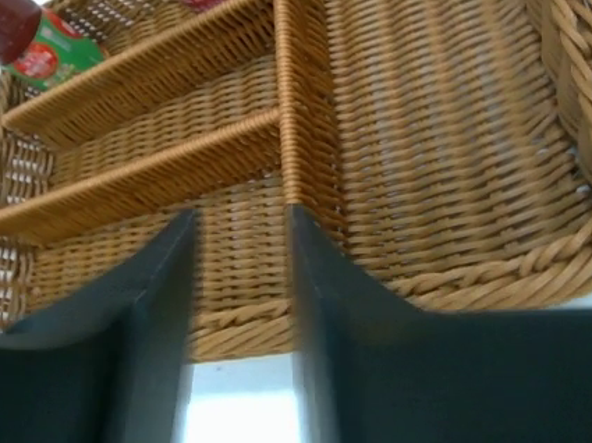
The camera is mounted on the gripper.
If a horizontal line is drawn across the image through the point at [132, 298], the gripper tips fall above it.
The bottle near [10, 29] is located 11.2 inches from the end effector's fingertips.
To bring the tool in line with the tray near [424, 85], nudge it right.
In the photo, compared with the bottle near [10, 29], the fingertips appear lower.
